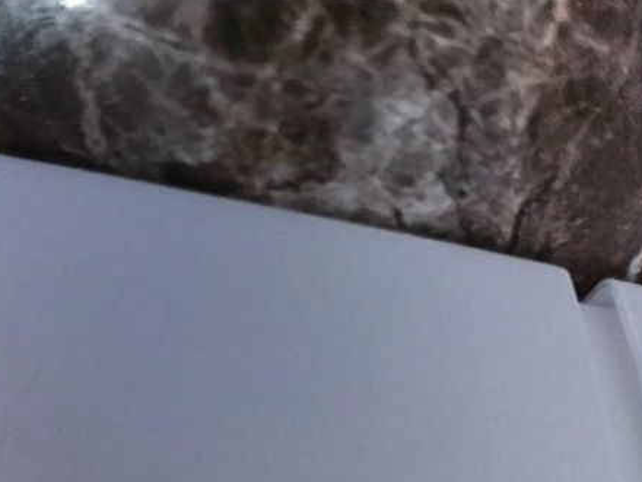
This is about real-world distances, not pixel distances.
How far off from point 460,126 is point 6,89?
0.158ft

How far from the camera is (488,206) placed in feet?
0.172

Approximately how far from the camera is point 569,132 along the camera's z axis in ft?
0.147

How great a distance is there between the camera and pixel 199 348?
4.3cm

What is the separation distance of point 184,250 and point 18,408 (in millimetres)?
23

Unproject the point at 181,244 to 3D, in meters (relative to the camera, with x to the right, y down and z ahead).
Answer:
(-0.014, 0.000, 0.050)

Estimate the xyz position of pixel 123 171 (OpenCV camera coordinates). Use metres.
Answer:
(-0.022, -0.008, 0.053)

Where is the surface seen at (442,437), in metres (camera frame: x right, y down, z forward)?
(0.011, 0.017, 0.041)

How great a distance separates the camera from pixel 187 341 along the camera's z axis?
4.3 centimetres

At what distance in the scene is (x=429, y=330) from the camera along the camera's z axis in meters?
0.048

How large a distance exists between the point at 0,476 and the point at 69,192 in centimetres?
3.1

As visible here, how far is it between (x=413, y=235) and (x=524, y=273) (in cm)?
1.4

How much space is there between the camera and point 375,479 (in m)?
0.037

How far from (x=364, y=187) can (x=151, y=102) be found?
2.4 cm

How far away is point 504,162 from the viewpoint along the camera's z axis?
48mm

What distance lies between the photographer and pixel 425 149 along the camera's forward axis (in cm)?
4.8

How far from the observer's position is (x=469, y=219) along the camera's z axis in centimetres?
5.4

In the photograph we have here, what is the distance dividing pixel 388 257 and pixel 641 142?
1.19 inches
